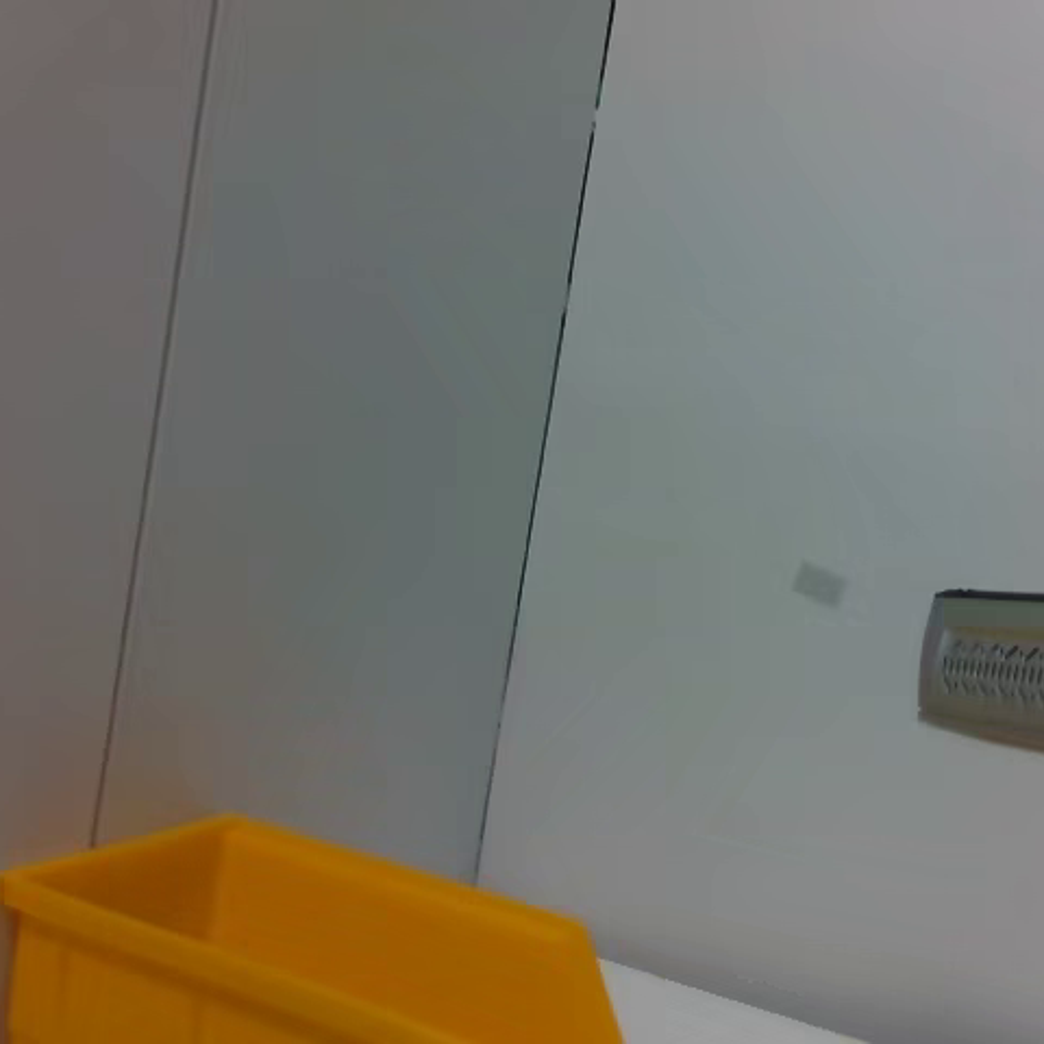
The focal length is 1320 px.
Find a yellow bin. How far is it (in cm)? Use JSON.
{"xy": [229, 929], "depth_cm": 61.1}
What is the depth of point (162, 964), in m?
0.465
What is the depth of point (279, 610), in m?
0.648
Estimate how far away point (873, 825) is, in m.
0.852
